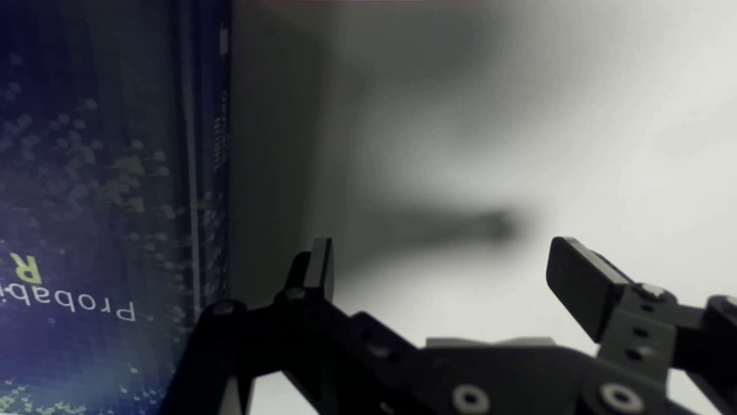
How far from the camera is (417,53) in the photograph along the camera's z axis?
15.3cm

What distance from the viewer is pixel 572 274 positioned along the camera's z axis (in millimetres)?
143

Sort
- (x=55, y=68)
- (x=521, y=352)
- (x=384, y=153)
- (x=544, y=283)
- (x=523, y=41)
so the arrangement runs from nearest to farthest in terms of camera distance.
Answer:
(x=521, y=352) → (x=55, y=68) → (x=523, y=41) → (x=384, y=153) → (x=544, y=283)

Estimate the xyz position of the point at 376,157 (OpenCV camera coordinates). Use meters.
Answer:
(0.006, -0.022, 0.174)

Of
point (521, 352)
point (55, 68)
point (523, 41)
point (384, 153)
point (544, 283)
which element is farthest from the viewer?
point (544, 283)

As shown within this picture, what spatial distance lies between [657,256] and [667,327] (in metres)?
0.125

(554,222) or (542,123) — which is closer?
(542,123)

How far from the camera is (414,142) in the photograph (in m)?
0.170

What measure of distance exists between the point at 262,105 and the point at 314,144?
27 mm

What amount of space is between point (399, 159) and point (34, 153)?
13.8cm

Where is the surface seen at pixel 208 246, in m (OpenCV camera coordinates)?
(-0.064, 0.017, 0.165)

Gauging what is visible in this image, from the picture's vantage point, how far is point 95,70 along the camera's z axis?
0.126 meters

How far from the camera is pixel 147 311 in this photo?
0.177 meters

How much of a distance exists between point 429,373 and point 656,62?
0.499 feet

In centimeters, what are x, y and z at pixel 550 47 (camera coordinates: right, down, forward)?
(7.2, -6.1, 15.1)

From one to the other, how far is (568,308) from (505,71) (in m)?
0.094

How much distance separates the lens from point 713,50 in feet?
0.489

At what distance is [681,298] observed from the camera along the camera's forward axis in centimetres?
20.7

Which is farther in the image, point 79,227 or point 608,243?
point 608,243

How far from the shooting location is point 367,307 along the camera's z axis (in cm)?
21.5

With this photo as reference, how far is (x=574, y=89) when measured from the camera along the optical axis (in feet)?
0.516

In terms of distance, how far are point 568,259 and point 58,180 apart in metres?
0.190
